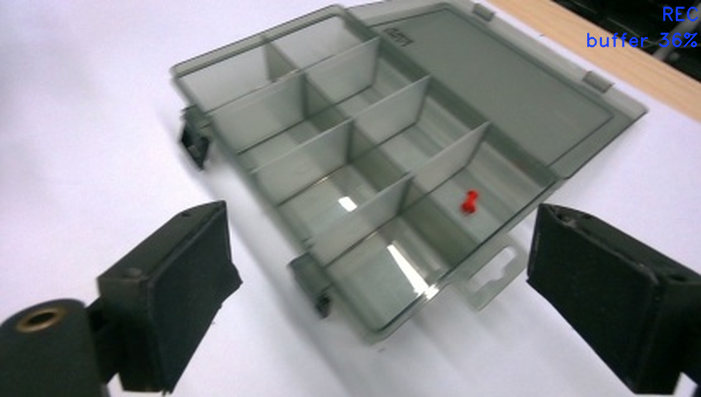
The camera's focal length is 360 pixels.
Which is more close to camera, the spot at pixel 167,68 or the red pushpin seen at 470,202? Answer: The red pushpin seen at 470,202.
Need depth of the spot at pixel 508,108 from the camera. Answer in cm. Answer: Roughly 26.6 cm.
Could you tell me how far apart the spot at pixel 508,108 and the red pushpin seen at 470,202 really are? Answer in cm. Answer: Roughly 9.7 cm.
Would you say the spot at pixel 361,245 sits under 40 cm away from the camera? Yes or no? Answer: Yes.
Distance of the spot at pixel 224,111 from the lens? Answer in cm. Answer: Roughly 20.2 cm.
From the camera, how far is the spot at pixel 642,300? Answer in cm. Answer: Roughly 6.4 cm.
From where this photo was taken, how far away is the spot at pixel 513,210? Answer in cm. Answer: Roughly 22.0 cm.
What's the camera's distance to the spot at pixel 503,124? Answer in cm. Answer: Roughly 25.7 cm.
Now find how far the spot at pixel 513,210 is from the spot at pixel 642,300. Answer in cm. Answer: Roughly 16.3 cm.
